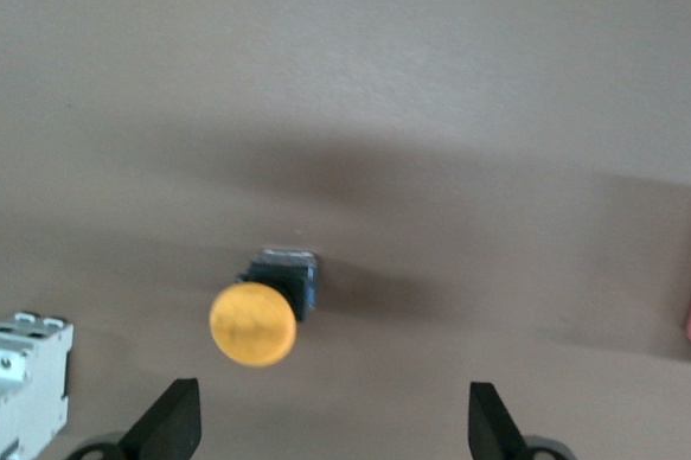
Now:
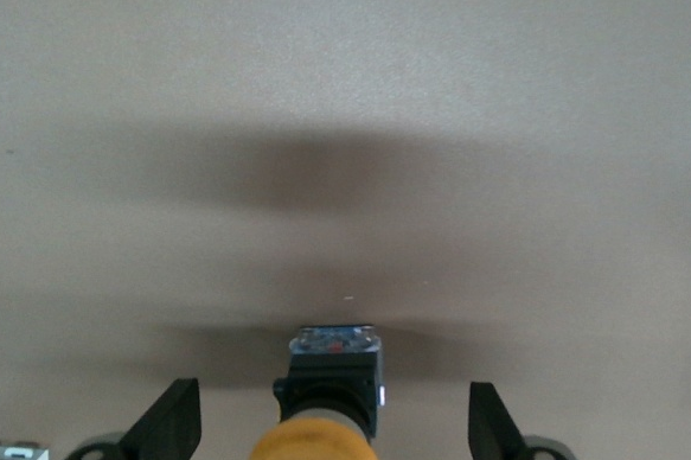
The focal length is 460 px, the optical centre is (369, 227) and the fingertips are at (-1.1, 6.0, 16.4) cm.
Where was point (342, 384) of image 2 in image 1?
[283, 279]
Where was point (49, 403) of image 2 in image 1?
[76, 290]
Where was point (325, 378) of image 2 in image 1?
[270, 274]
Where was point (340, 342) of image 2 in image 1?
[287, 259]
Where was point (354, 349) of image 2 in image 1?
[296, 264]
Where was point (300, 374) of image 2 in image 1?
[255, 272]
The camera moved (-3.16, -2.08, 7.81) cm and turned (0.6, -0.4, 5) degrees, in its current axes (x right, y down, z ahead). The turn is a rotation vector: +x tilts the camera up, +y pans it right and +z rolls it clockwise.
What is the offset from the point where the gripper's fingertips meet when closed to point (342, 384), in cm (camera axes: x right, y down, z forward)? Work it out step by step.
Match in image 1: (283, 279)
Lens distortion: small
Corrected for the turn = (283, 279) rotated by (-0.6, 0.4, -5) degrees = (291, 291)
Shift in y = 291 - 384 = -93 px
Pixels from centre = 291 - 227 = 64 px
Depth = (focal length * move down - pixels from centre * move ahead) / shift = (460 * (-2.08) - 64 * 7.81) / (-93) = (-956.8 - 499.84) / (-93) = -1456.64 / (-93) = 15.7 cm
Right of the camera = (x - centre x) * depth / focal length = (342 - 369) * 15.7 / 460 = -0.9 cm
Down from the camera = (y - centre y) * depth / focal length = (384 - 227) * 15.7 / 460 = 5.4 cm
From the fingertips = (right, down, depth) - fingertips = (-0.9, 5.4, 15.7) - (-1.1, 6.0, 16.4) = (0.2, -0.6, -0.7) cm
Would the fingertips close on that exact spot? yes
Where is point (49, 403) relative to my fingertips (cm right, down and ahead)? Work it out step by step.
Match in image 1: (76, 290)
Lens distortion: small
Corrected for the turn = (76, 290) rotated by (-0.6, 0.4, -5) degrees = (87, 320)
Shift in y = 320 - 403 = -83 px
Pixels from centre = 320 - 227 = 93 px
Depth = (focal length * move down - pixels from centre * move ahead) / shift = (460 * (-2.08) - 93 * 7.81) / (-83) = (-956.8 - 726.33) / (-83) = -1683.13 / (-83) = 20.3 cm
Right of the camera ≈ -14.3 cm
Down from the camera ≈ 7.9 cm
From the fingertips = (right, down, depth) - fingertips = (-14.3, 7.9, 20.3) - (-1.1, 6.0, 16.4) = (-13.2, 1.9, 3.9) cm
Would the fingertips close on that exact spot? no
